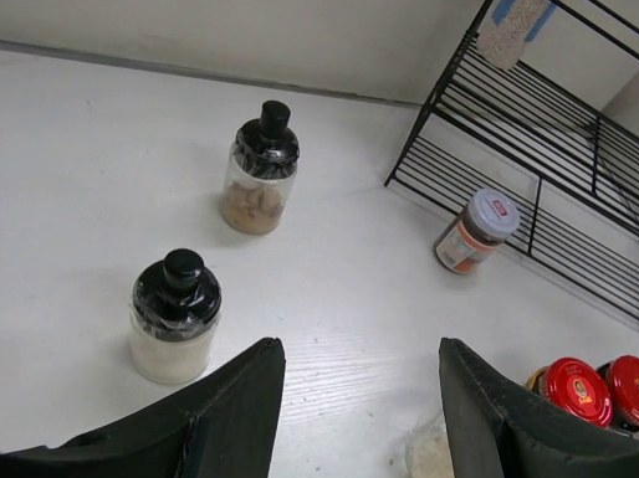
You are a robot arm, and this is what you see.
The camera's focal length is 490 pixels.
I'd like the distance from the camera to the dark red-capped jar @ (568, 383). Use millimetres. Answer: 398 mm from the camera.
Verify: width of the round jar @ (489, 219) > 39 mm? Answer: yes
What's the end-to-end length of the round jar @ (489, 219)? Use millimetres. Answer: Roughly 107 mm at its longest.
